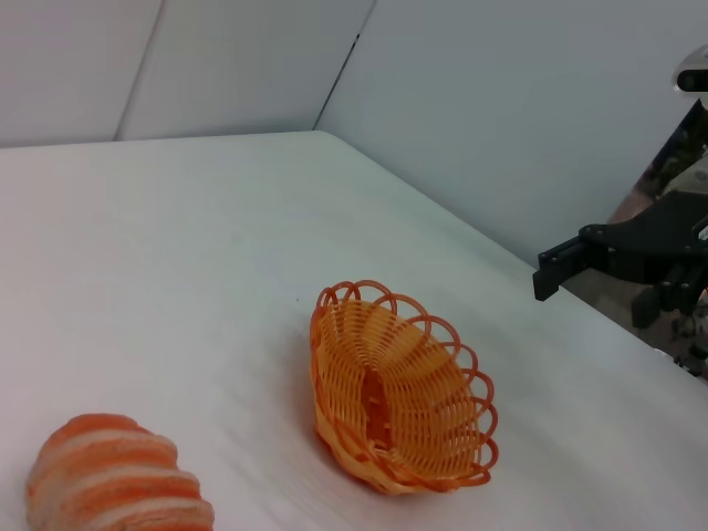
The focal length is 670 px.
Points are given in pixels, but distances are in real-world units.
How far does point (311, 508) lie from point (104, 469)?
117mm

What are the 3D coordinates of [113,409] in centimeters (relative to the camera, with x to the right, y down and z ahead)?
(-11.2, 6.8, 32.7)

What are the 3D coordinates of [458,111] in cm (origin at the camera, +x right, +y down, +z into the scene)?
(13.4, -18.9, 81.2)

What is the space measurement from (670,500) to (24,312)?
1.501 feet

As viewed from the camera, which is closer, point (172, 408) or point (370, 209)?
point (172, 408)

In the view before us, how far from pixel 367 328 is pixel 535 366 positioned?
0.673 ft

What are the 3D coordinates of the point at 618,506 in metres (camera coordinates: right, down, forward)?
(0.186, 0.162, 0.464)

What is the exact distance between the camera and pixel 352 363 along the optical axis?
438 millimetres

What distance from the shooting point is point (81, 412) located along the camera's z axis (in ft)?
1.04

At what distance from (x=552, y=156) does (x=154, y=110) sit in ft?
1.47

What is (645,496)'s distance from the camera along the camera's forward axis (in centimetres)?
49.0

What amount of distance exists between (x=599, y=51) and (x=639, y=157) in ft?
0.40

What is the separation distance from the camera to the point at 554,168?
783 mm

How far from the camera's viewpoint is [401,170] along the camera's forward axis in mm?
867

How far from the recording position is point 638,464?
52.5cm

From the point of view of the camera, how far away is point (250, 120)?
73.8 centimetres

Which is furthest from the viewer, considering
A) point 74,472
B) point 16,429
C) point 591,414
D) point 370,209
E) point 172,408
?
point 370,209

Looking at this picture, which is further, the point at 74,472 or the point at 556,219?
the point at 556,219

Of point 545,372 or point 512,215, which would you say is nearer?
point 545,372

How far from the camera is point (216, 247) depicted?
0.50 m

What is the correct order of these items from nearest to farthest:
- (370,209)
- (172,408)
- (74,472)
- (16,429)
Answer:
(74,472), (16,429), (172,408), (370,209)

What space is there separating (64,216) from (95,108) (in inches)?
4.96

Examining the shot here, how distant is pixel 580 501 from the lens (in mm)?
447
